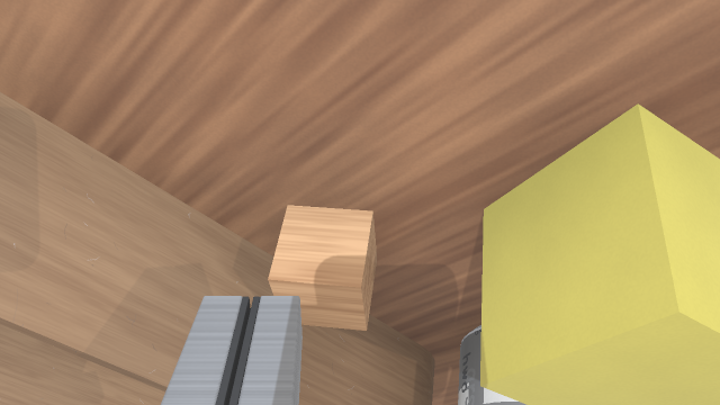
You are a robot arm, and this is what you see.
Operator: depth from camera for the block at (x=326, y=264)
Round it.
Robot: 0.19 meters
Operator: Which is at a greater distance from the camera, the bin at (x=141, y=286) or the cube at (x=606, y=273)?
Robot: the bin
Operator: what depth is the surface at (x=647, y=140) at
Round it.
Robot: 0.15 meters
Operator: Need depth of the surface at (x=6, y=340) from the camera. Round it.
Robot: 0.31 meters
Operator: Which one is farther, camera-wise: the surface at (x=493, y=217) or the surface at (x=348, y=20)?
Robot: the surface at (x=493, y=217)
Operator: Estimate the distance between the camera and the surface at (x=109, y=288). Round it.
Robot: 0.19 meters
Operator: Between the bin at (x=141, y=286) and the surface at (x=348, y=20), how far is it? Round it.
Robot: 0.11 meters
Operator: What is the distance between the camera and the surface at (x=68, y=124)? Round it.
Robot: 0.19 meters
